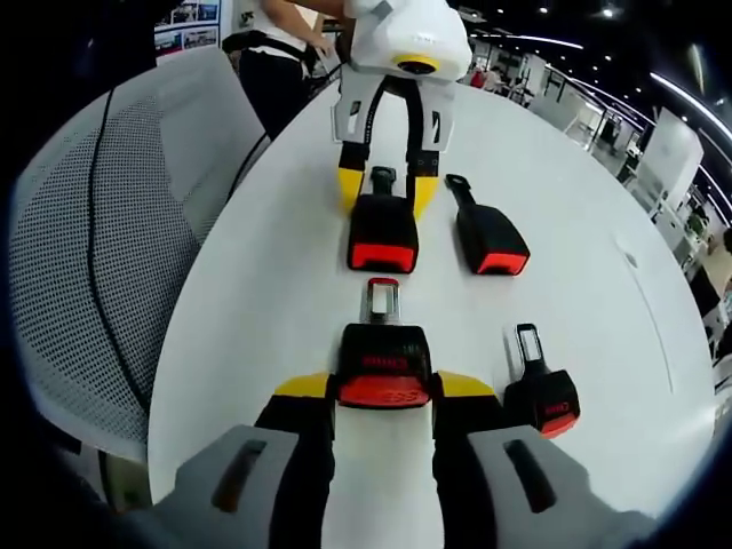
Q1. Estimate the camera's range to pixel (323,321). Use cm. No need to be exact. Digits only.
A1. 16

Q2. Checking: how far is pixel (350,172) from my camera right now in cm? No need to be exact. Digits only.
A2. 18

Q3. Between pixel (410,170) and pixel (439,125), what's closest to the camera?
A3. pixel (439,125)

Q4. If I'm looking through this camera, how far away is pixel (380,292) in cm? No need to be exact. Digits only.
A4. 17

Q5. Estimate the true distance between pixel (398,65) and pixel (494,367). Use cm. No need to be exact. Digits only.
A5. 22

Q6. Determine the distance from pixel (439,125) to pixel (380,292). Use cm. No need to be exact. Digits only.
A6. 14

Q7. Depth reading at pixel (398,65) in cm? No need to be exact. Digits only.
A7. 12

